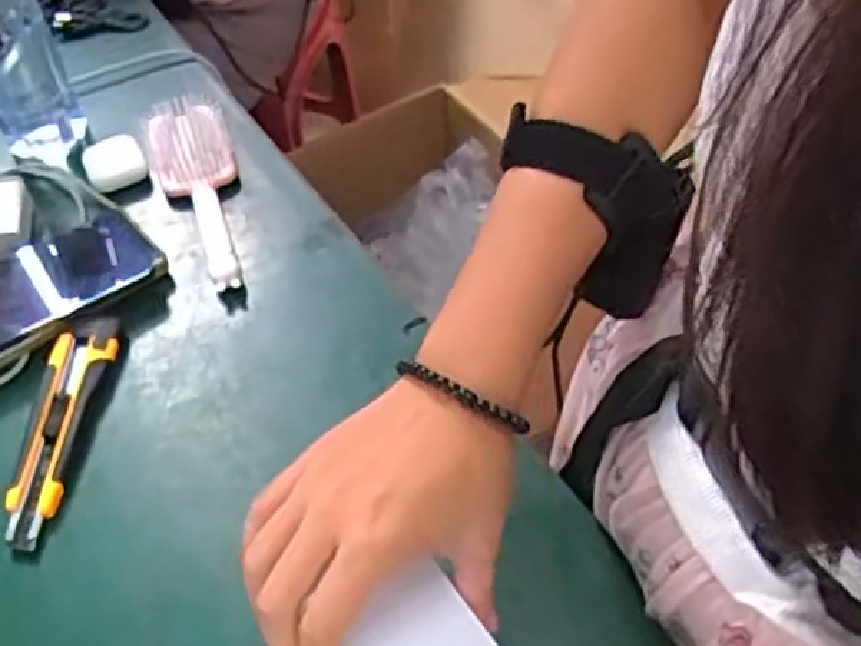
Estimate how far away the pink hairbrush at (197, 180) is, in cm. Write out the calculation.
Opposite edges: (173, 100), (238, 294)
Actual span across the line of sight ≈ 14.9 cm
Apparent span = √((238 − 173)² + (294 − 100)²) = 205 px
Focal length ≈ 950 px
Depth = focal length × actual span ÷ apparent span = 950 × 14.9 ÷ 205 = 69.0 cm
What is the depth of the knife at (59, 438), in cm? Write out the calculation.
Opposite edges: (103, 319), (13, 553)
Actual span across the line of sight ≈ 15.3 cm
Apparent span = √((103 − 13)² + (553 − 319)²) = 251 px
Depth = focal length × actual span ÷ apparent span = 950 × 15.3 ÷ 251 = 57.9 cm
